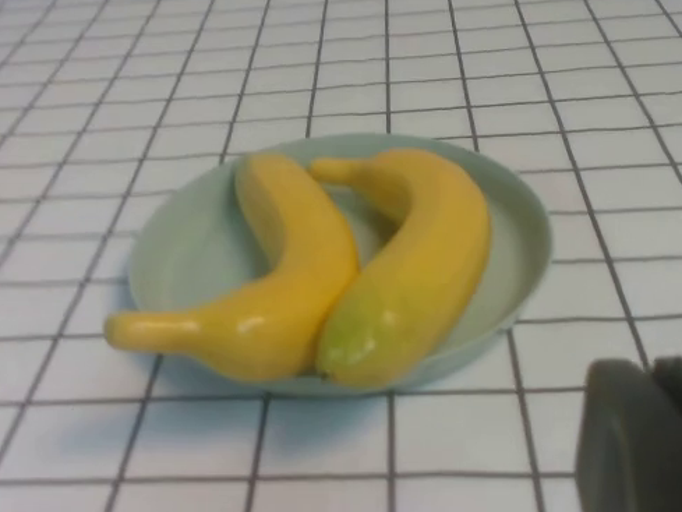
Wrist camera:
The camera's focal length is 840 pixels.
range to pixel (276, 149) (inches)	18.4
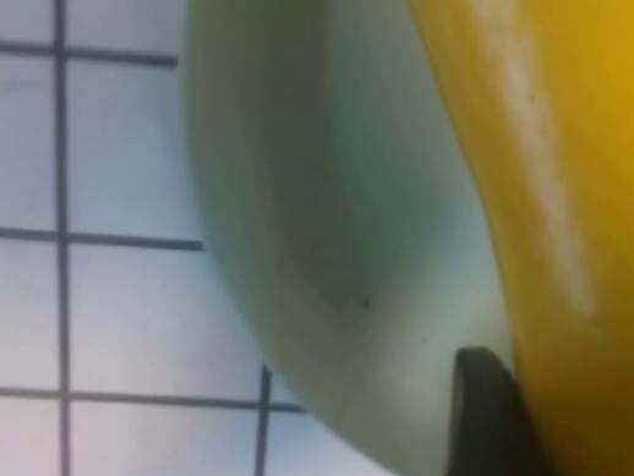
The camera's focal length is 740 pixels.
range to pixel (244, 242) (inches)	6.4
